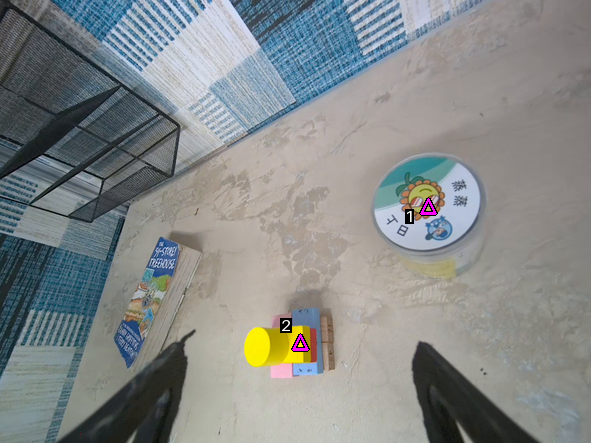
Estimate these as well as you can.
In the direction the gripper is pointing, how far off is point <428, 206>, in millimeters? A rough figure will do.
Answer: 112 millimetres.
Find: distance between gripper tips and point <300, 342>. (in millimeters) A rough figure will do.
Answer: 155 millimetres.
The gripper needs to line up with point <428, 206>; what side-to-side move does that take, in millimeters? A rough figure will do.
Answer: Right: 101 millimetres.
